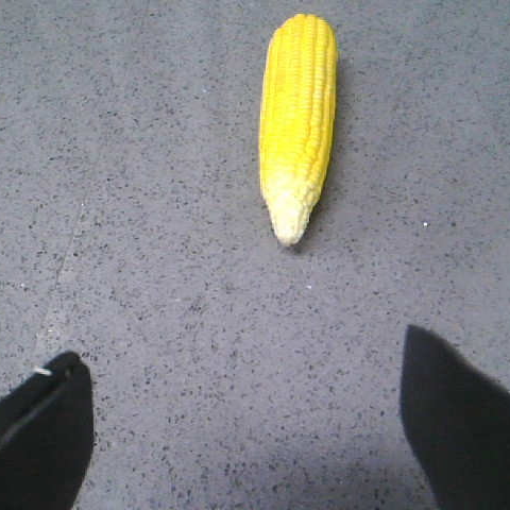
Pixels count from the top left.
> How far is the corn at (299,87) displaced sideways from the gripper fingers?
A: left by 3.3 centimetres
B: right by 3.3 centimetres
B
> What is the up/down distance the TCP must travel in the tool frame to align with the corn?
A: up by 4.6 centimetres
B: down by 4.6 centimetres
A
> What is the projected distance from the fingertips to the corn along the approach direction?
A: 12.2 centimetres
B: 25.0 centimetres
B
